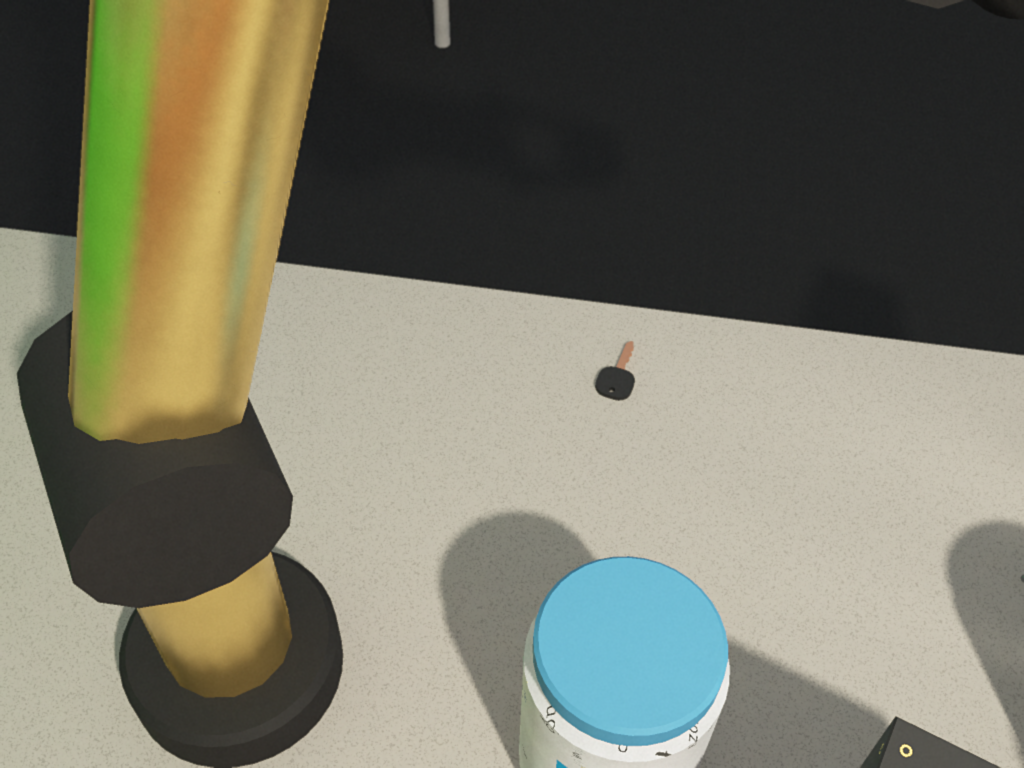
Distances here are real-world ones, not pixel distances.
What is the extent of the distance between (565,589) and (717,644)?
0.214 ft

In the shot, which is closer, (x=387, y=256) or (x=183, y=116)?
(x=183, y=116)

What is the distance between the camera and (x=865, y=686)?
0.588m

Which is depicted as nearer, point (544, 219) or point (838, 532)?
point (838, 532)

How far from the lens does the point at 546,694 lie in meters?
0.455

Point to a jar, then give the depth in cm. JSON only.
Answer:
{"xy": [622, 670], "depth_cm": 45.2}

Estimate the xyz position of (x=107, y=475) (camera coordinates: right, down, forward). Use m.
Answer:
(-0.137, 0.031, 0.386)

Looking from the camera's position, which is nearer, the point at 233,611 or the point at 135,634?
the point at 233,611

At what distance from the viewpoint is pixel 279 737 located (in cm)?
54.5

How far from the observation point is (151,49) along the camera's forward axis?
29.4 centimetres

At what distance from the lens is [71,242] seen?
2.565 feet

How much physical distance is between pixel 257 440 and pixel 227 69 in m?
0.158

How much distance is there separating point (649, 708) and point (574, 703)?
0.029 meters

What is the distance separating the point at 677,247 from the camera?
1812 millimetres

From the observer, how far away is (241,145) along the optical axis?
12.47 inches

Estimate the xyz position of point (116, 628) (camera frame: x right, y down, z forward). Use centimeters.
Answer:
(-20.9, 12.9, 60.2)

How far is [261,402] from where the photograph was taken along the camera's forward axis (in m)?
0.698

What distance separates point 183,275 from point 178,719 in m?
0.277
